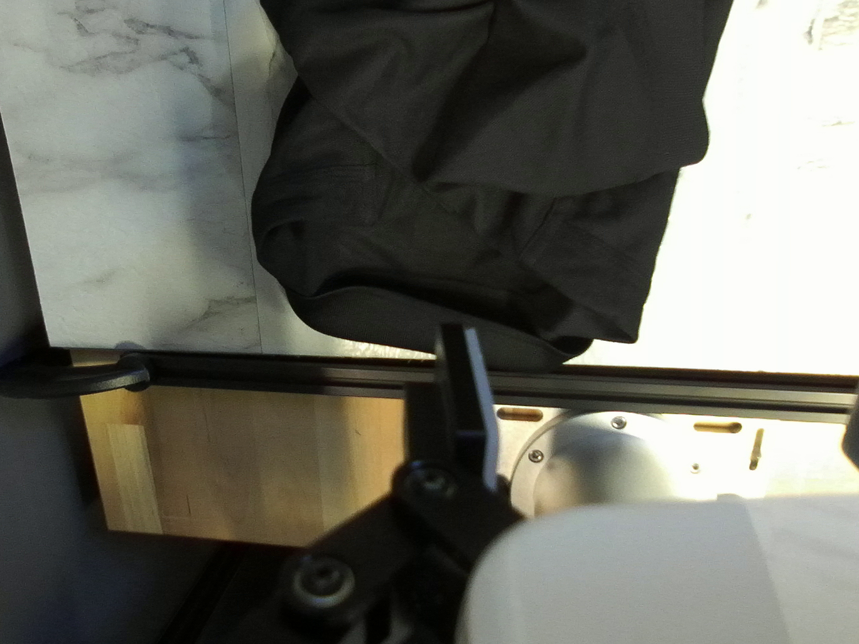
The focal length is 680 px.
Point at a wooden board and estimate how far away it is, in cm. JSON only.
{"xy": [228, 464], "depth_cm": 50.6}
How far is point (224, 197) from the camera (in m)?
0.420
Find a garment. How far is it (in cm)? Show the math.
Pixel: (491, 125)
Opposite edges: (257, 184), (674, 184)
Apparent size = 674 - 257 = 417 px
True size ≈ 21.5 cm
Distance = focal length × true size / apparent size = 680 × 21.5 / 417 = 35.1 cm
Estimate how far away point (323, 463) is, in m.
0.490
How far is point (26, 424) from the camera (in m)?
0.505
